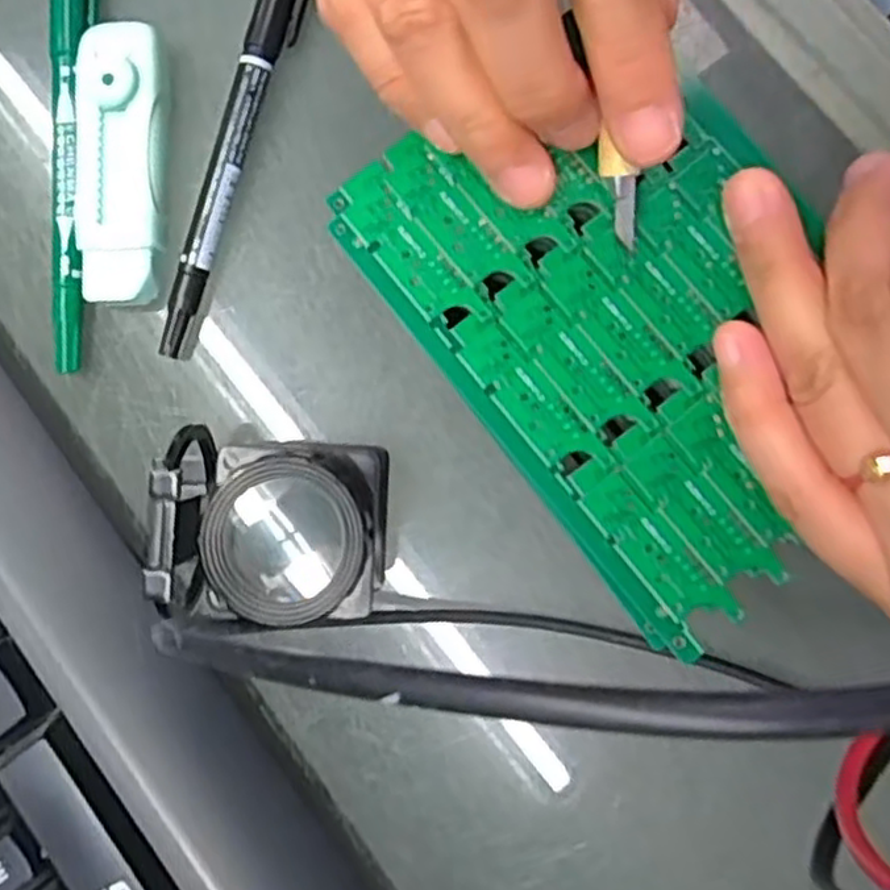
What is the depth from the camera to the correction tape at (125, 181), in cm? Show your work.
Edge pixels: (122, 21), (118, 306)
Actual size across the view ≈ 8.4 cm
Size in the image = sqrt((122 - 118)^2 + (306 - 21)^2) = 285 px
Focal length ≈ 860 px
Depth = focal length * actual size / size in the image = 860 * 8.4 / 285 = 25.3 cm
